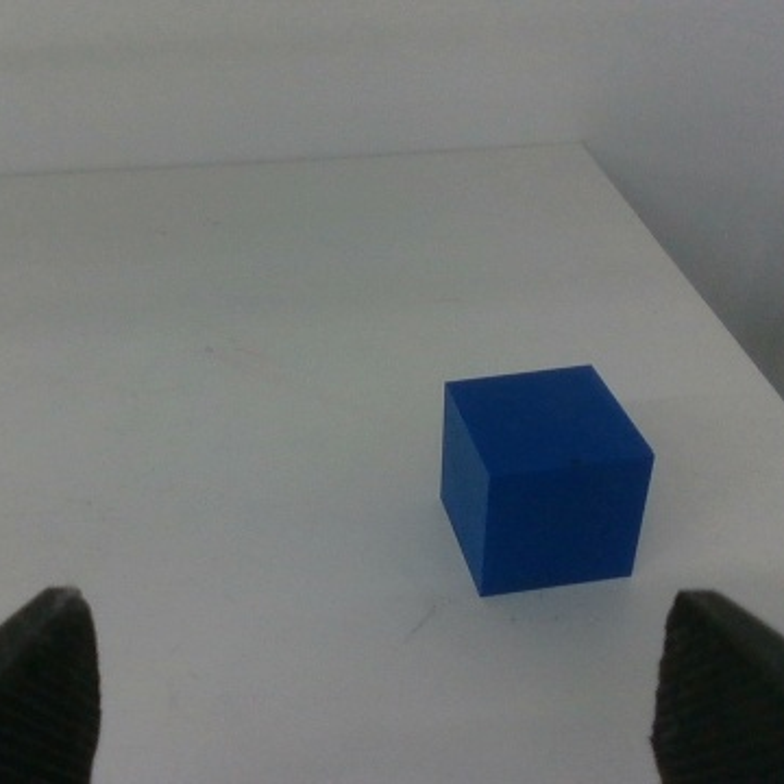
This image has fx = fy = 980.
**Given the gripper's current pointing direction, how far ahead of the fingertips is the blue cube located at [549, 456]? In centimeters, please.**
16.7 cm

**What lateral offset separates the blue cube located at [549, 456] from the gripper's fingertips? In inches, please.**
2.3 in to the right

